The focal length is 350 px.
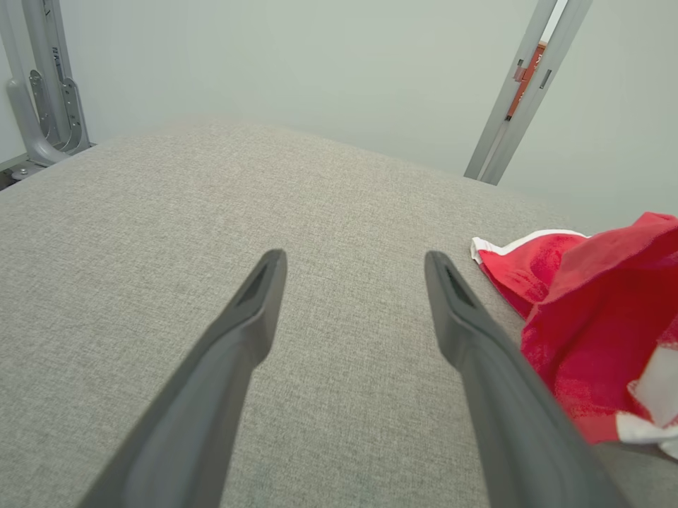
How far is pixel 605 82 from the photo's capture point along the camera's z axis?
0.602 meters

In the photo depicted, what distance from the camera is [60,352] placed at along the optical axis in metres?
0.183

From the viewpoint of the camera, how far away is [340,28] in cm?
65.5

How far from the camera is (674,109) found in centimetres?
59.8

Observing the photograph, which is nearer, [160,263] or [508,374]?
[508,374]

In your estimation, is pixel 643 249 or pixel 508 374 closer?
pixel 508 374

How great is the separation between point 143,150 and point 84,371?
0.857ft

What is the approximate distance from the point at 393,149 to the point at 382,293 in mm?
596

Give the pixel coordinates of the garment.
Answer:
(599, 311)

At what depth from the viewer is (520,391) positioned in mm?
62

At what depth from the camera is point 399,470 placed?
0.558 ft

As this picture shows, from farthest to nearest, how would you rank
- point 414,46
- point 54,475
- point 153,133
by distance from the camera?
point 414,46 → point 153,133 → point 54,475

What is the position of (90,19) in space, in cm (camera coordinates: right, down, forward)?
(-56.1, -53.1, 74.0)

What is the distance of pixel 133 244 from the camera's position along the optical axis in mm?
246

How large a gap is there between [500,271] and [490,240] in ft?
0.196

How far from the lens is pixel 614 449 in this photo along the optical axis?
0.190 meters

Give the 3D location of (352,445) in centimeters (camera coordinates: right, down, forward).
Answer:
(0.7, 9.6, 17.5)
